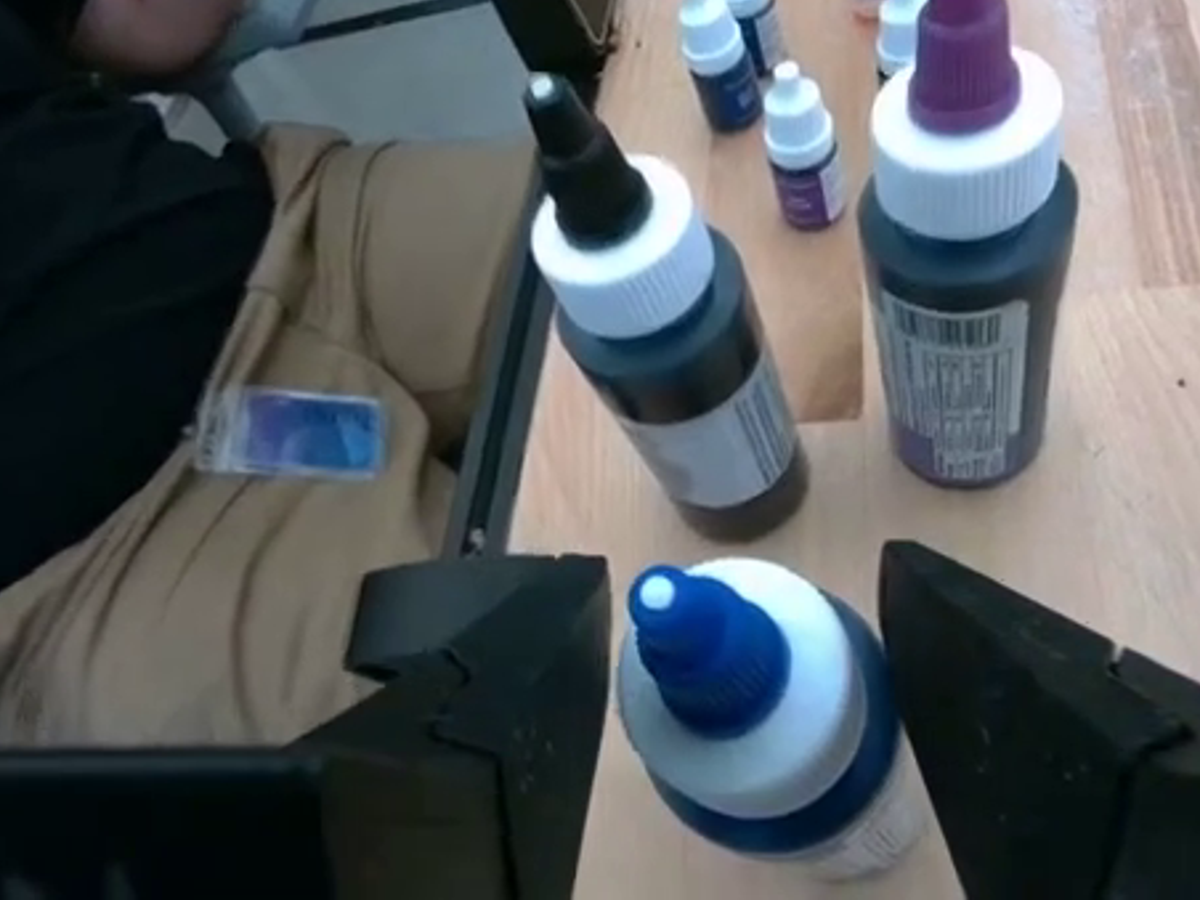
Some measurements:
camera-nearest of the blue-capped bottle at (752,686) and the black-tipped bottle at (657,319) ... blue-capped bottle
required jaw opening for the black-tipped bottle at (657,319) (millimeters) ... 33
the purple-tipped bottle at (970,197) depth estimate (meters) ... 0.12
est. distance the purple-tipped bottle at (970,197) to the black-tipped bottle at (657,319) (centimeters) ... 5
